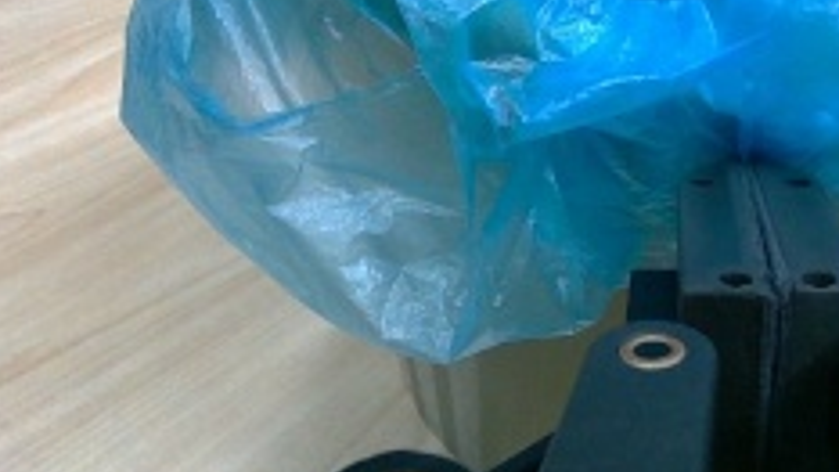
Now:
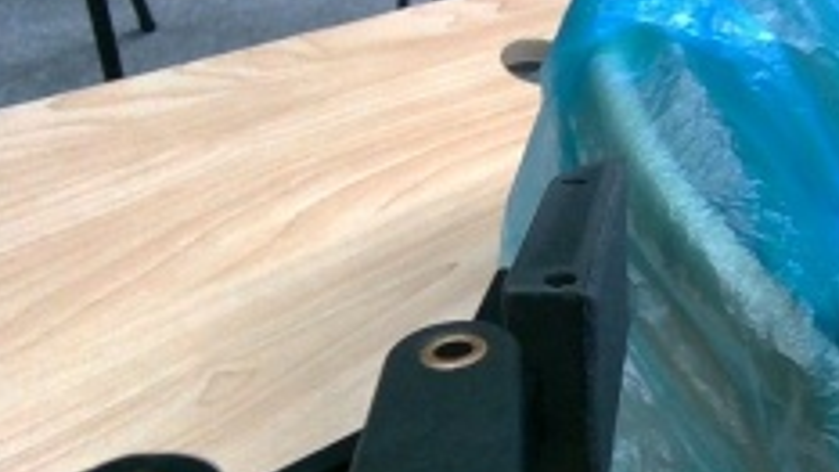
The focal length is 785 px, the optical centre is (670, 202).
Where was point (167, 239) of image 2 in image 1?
out of view
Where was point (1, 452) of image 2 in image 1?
out of view
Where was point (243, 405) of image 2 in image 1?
[31, 240]
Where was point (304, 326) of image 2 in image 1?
[94, 167]
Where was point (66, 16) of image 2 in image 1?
out of view
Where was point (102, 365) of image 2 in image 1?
out of view
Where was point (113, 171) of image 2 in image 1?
out of view
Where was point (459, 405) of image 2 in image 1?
on the gripper
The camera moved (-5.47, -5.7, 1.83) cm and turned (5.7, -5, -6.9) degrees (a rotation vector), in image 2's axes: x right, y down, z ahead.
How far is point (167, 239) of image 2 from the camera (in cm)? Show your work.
In image 1: out of view, so can't triangulate
Estimated depth ≈ 32.5 cm
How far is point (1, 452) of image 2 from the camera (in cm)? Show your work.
In image 1: out of view, so can't triangulate
Estimated depth ≈ 25.2 cm
